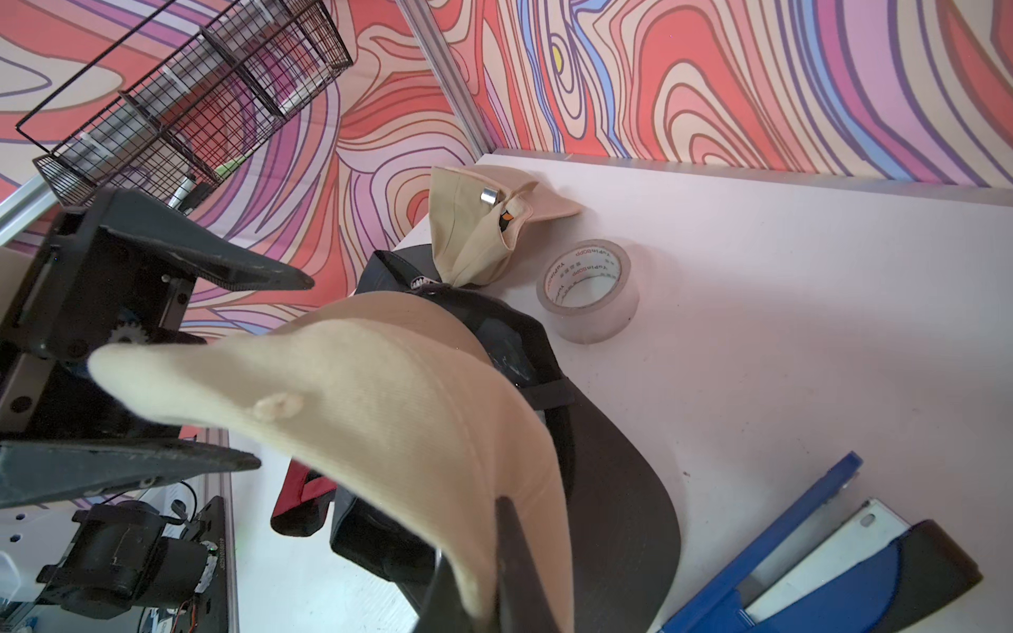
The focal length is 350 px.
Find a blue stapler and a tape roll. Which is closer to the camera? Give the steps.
Blue stapler: at (905, 578), depth ≈ 17.6 cm
Tape roll: at (567, 288), depth ≈ 42.5 cm
Comparison: 17.6 < 42.5
Closer: blue stapler
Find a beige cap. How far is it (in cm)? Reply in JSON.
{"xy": [472, 249], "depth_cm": 42.5}
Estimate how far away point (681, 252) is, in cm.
38.5
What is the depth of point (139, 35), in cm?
46.4
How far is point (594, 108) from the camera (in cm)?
52.7
